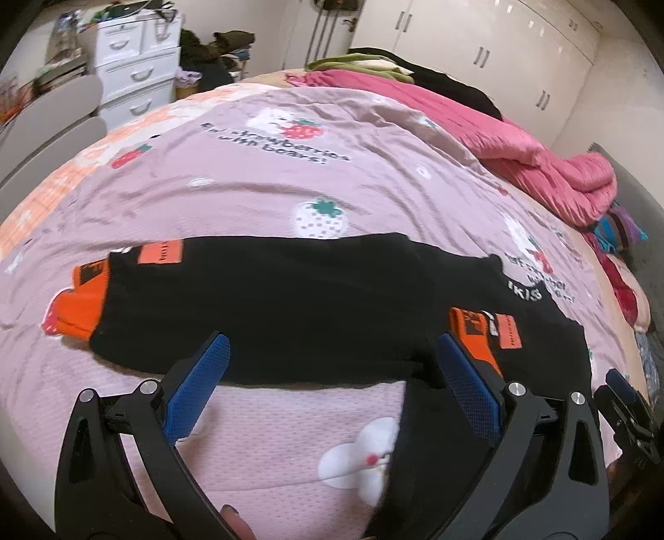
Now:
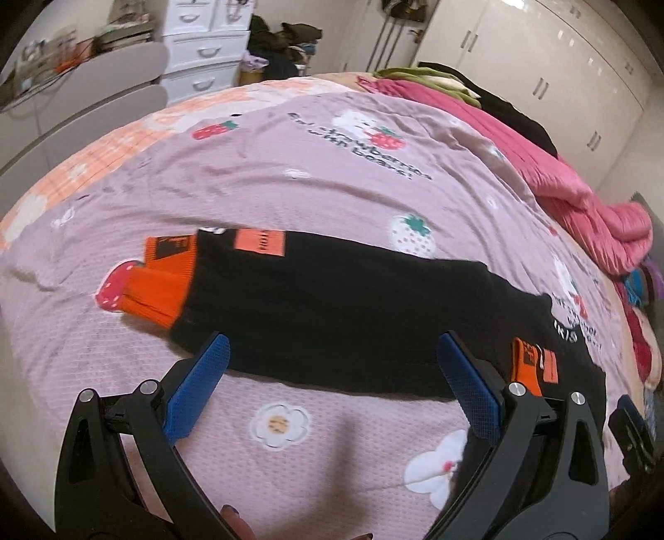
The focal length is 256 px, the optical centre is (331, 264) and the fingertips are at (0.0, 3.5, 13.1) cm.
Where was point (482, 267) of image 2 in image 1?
[399, 238]
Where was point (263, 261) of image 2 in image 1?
[163, 271]
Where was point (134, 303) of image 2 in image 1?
[64, 325]
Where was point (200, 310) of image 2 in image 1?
[110, 323]
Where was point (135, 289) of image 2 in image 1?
[63, 313]
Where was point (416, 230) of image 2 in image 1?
[325, 213]
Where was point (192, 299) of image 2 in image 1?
[106, 314]
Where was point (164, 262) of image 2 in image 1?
[86, 286]
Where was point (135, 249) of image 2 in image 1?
[67, 279]
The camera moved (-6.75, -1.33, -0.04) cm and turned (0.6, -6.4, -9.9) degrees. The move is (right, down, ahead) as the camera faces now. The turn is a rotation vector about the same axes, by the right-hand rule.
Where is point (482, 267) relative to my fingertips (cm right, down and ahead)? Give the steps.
Match in image 1: (399, 238)
Lens distortion: too large to triangulate
Estimated depth: about 26.0 cm
Right of the camera: about 17.4 cm
Down from the camera: about 0.4 cm
Offset = (right, down, depth) - fingertips = (17.4, 0.4, 26.0) - (0.0, 3.5, 13.1) = (17.4, -3.1, 12.9) cm
Between the fingers? no
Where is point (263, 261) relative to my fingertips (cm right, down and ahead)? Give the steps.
Match in image 1: (163, 271)
Lens distortion: too large to triangulate
Estimated depth: about 19.8 cm
Right of the camera = (x - centre x) * depth / focal length = (263 - 331) * 19.8 / 256 = -5.3 cm
Down from the camera = (y - centre y) * depth / focal length = (261 - 264) * 19.8 / 256 = -0.2 cm
Offset = (right, down, depth) - fingertips = (-5.3, -0.2, 19.8) - (0.0, 3.5, 13.1) = (-5.3, -3.7, 6.7) cm
Between the fingers? no
